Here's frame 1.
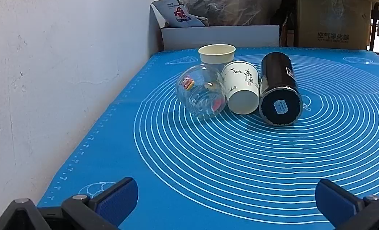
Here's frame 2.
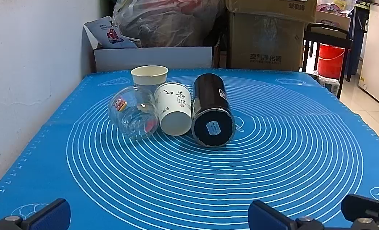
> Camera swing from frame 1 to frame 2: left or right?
right
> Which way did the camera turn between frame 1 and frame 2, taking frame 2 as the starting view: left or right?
left
